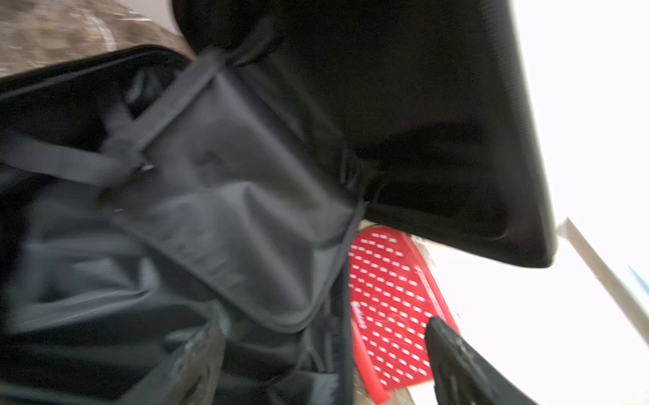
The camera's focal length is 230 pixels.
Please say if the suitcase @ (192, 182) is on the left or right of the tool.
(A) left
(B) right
A

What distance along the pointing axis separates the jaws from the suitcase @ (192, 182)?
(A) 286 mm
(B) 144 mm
B

